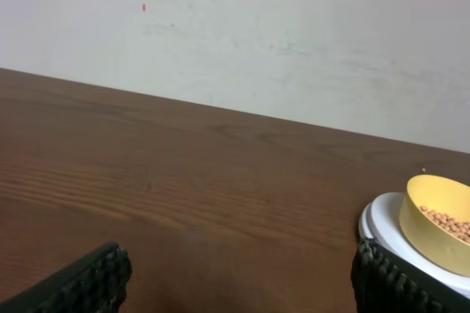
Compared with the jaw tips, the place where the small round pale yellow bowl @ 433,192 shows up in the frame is higher.
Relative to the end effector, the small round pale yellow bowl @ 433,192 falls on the right.
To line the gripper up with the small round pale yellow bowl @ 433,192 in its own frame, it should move 9.0 inches to the right and 4.5 inches down.
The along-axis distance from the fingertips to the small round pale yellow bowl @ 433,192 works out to 8.6 inches.
